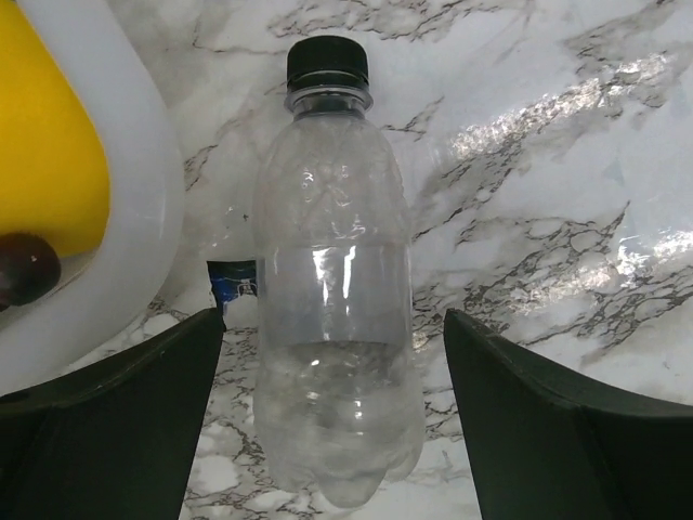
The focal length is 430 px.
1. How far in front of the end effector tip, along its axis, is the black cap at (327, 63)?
Close to 6.3 cm.
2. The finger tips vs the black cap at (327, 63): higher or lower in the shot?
The finger tips are lower in the shot.
